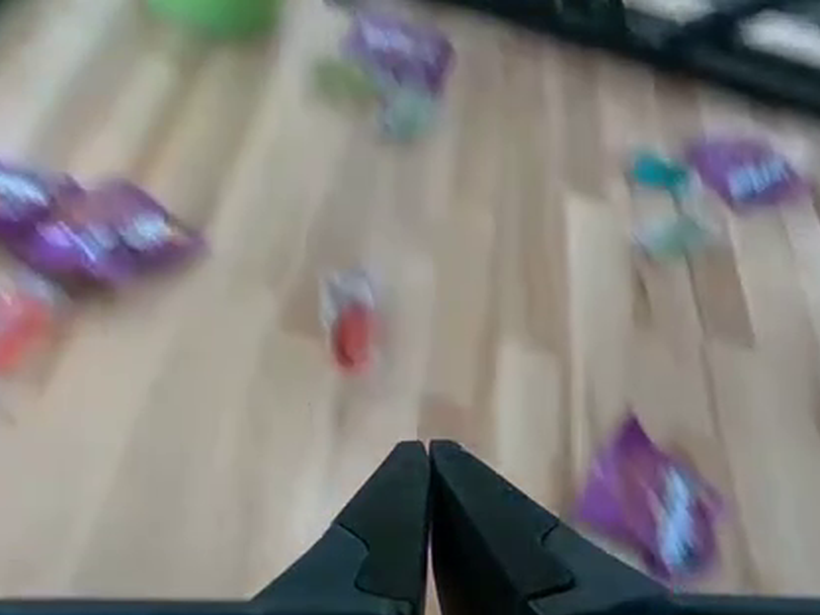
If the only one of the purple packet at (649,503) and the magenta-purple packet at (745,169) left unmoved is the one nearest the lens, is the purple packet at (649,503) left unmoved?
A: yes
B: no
A: yes
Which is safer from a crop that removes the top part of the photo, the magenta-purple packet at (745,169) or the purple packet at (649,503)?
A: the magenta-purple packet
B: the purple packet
B: the purple packet
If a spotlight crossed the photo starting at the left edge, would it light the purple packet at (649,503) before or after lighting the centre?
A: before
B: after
B: after
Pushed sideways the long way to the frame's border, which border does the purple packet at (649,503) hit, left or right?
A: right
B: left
B: left
